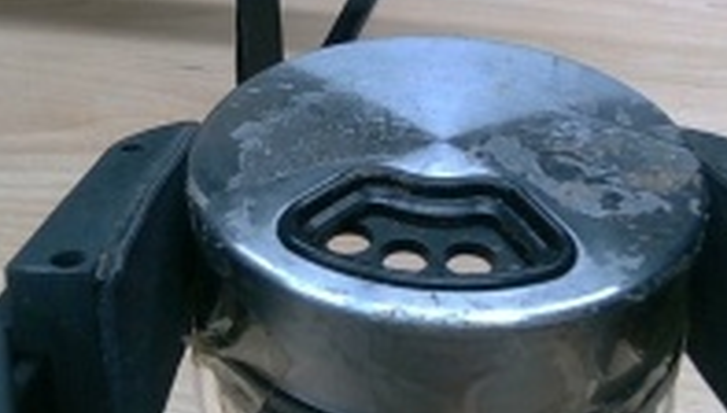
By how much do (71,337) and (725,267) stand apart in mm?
64

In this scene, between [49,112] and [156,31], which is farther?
[156,31]

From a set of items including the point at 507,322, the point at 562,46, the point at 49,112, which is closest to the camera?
the point at 507,322

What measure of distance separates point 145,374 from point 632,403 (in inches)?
1.81

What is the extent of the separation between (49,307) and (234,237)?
1.7 centimetres

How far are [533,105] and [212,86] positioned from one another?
23.3cm

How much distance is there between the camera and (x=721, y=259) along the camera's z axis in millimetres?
85

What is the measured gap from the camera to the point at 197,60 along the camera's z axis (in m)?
0.33

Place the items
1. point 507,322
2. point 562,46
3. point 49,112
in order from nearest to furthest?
point 507,322, point 49,112, point 562,46

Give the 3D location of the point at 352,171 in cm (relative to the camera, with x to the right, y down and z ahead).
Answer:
(-0.1, -0.4, 8.4)

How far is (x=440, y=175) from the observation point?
8.4 centimetres

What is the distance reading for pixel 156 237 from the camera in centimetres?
7.9

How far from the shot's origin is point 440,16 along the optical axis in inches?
14.28

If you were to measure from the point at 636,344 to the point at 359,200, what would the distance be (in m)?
0.03

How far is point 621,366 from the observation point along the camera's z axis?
2.93 inches

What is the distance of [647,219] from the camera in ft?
0.26

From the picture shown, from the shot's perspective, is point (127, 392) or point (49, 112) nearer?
point (127, 392)

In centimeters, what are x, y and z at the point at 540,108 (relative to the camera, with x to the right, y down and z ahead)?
(2.1, -1.2, 9.6)

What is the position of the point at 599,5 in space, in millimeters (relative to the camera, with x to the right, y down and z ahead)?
(111, -95, 370)

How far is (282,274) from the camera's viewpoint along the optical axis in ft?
0.24

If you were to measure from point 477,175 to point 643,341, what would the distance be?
0.075 ft

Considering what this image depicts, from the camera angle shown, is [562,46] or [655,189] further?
[562,46]

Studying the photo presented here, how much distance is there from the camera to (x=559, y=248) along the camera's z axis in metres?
0.08
